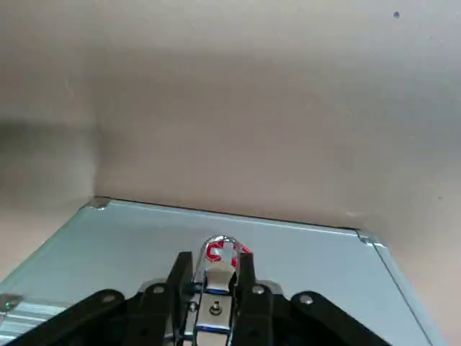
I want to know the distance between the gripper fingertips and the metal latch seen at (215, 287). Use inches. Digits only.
0.6

